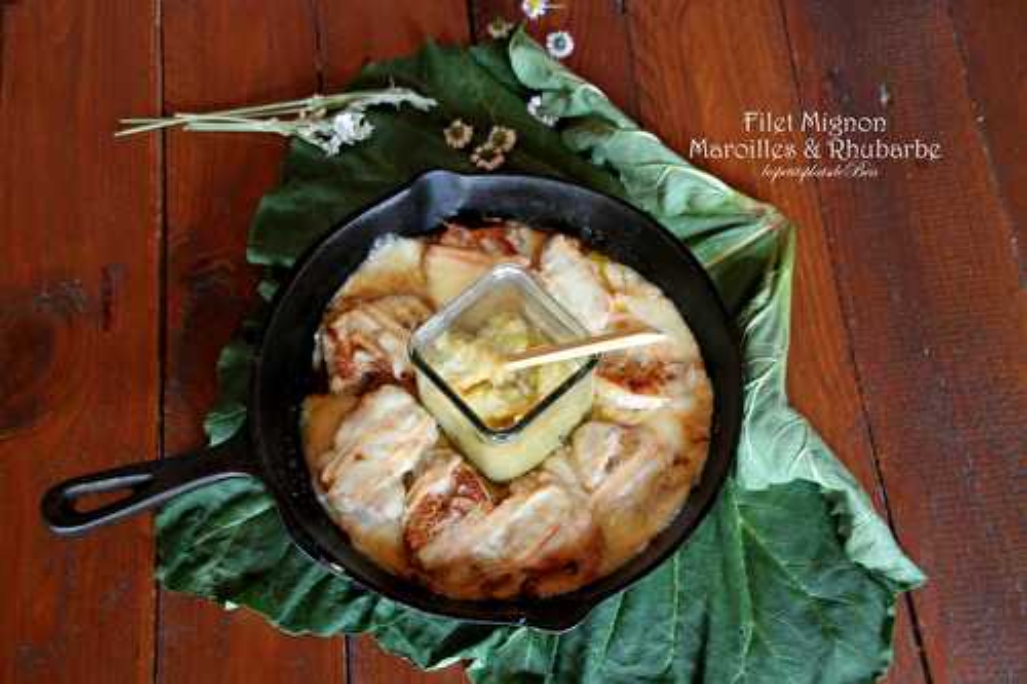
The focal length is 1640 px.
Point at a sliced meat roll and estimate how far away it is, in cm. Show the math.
Location: (376, 469)
Edges: (364, 551), (389, 385)
Apparent span = √((389 − 364)² + (551 − 385)²) = 168 px
Physical span ≈ 9.4 cm
Depth = focal length × physical span / apparent span = 1640 × 9.4 / 168 = 91.8 cm
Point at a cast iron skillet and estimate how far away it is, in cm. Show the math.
Location: (296, 381)
Edges: (44, 516), (715, 294)
Apparent span = √((715 − 44)² + (516 − 294)²) = 707 px
Physical span ≈ 41.0 cm
Depth = focal length × physical span / apparent span = 1640 × 41.0 / 707 = 95.1 cm
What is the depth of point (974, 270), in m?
1.088
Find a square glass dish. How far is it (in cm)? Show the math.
Location: (496, 391)
Edges: (483, 276), (520, 473)
Apparent span = √((520 − 483)² + (473 − 276)²) = 200 px
Physical span ≈ 11.1 cm
Depth = focal length × physical span / apparent span = 1640 × 11.1 / 200 = 91.0 cm
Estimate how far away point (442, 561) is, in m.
0.901
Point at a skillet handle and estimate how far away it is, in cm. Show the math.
Location: (142, 485)
Edges: (44, 516), (245, 454)
Apparent span = √((245 − 44)² + (516 − 454)²) = 210 px
Physical span ≈ 11.1 cm
Depth = focal length × physical span / apparent span = 1640 × 11.1 / 210 = 86.7 cm
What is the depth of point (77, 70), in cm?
112.3
